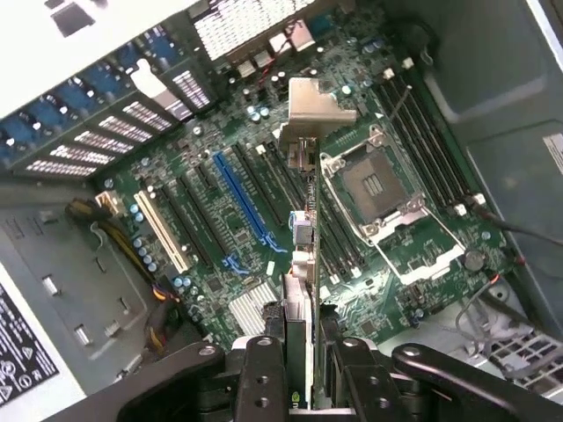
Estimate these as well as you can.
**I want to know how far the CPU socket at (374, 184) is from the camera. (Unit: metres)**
0.335 metres.

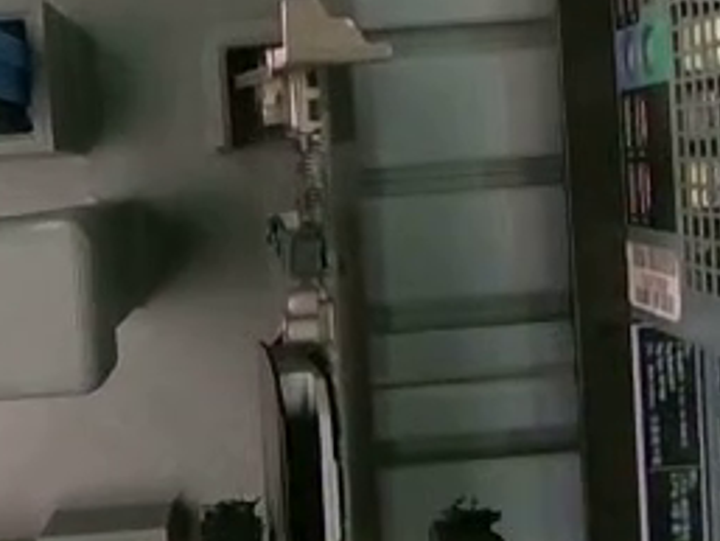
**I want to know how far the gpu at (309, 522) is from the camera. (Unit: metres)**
0.246 metres.

